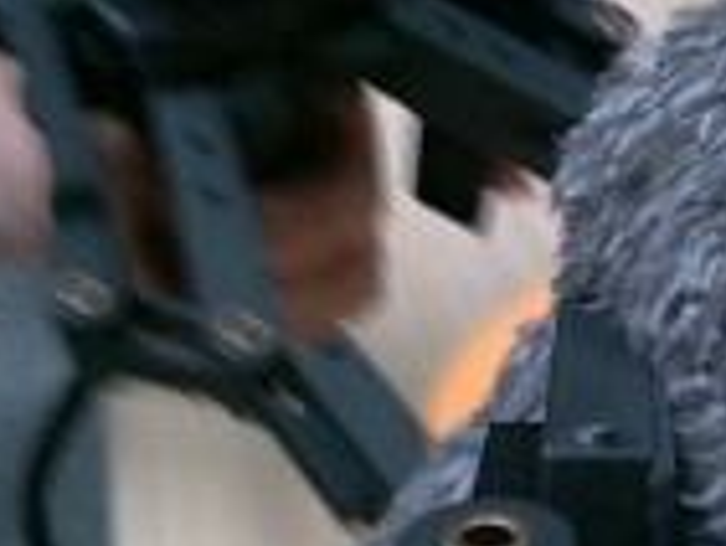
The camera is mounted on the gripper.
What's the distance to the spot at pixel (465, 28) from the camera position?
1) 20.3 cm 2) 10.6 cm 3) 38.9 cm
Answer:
1)
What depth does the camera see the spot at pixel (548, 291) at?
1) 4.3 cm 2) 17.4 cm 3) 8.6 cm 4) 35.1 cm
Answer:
4)
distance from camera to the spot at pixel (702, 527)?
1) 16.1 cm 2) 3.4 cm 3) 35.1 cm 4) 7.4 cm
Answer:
4)
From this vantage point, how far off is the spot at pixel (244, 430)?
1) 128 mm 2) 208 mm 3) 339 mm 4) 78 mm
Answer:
3)
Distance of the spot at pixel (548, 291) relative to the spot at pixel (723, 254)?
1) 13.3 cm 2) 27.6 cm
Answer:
2)
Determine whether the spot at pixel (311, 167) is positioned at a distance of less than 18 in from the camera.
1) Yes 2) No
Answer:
1)
